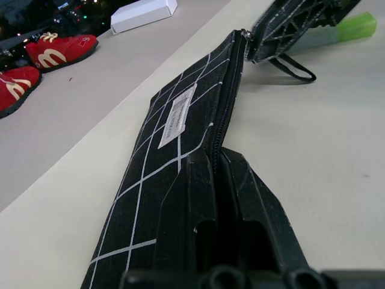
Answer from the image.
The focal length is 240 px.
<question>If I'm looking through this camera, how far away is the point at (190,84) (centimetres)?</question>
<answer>Around 19.2 centimetres.</answer>
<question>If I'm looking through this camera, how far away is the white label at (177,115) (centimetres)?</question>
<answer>Around 16.9 centimetres.</answer>
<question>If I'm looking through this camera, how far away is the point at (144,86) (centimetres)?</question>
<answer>Around 34.4 centimetres.</answer>
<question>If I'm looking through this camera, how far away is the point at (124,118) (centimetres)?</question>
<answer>Around 29.6 centimetres.</answer>
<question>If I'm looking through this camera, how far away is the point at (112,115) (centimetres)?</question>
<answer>Around 31.3 centimetres.</answer>
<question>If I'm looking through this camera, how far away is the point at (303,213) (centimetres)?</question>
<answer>Around 13.6 centimetres.</answer>
